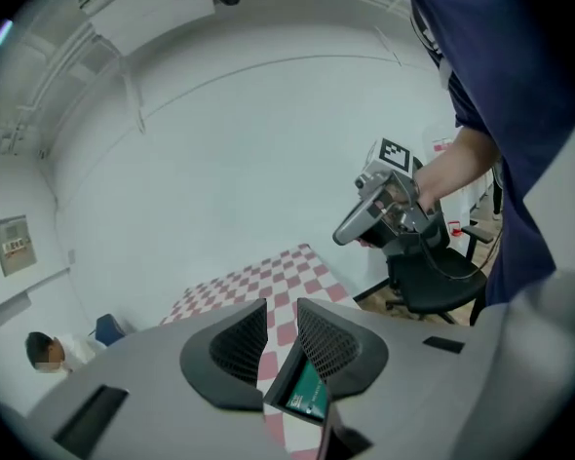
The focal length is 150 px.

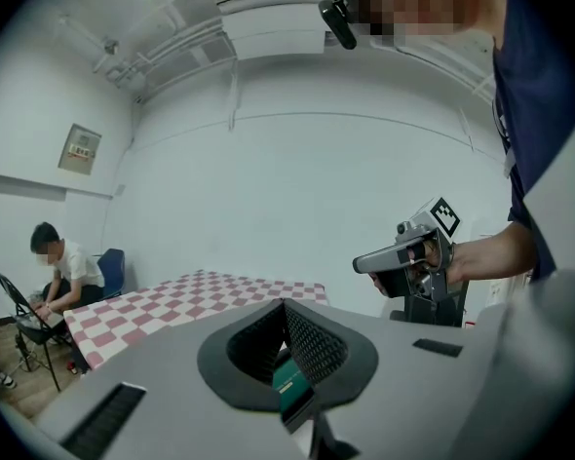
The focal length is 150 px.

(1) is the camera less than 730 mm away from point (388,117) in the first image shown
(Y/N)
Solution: N
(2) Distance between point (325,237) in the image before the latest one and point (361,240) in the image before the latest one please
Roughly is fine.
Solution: 833 mm
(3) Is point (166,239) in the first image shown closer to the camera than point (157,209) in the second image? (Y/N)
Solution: Y
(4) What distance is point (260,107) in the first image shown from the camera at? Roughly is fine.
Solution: 791 mm
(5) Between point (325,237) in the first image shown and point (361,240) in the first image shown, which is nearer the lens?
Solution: Point (361,240) in the first image shown
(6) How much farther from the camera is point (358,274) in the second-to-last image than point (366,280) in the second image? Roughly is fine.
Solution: 190 mm
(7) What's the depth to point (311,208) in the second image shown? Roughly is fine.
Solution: 1021 mm
